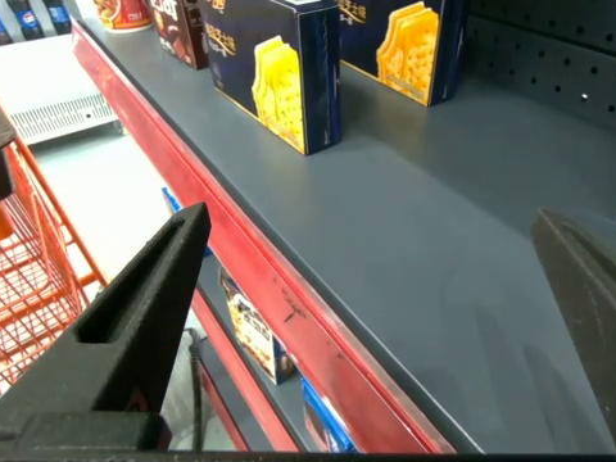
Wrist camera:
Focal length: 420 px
What's nearer the camera in this picture, the surface at 336,313 or the surface at 366,209?
(1) the surface at 366,209
(2) the surface at 336,313

(2)

What's nearer the camera in this picture, the surface at 256,60 or the grey shelf located at 449,302?
(1) the surface at 256,60
(2) the grey shelf located at 449,302

(2)

What's nearer the camera in this picture, the surface at 544,26 or the surface at 256,244?
(1) the surface at 256,244
(2) the surface at 544,26

(1)

What's nearer the camera in this picture, the surface at 99,226 or the surface at 511,39?
(1) the surface at 99,226
(2) the surface at 511,39

(2)

What is the true 3D distance from the grey shelf located at 449,302 to the surface at 336,313?
(1) 1.1 inches
(2) 2.3 inches
(3) 3.3 inches
(4) 1.5 inches

(2)

Straight-line distance, the surface at 256,60 to the surface at 366,209?
(1) 5.5 inches
(2) 1.7 inches
(3) 9.8 inches
(4) 3.1 inches

(1)

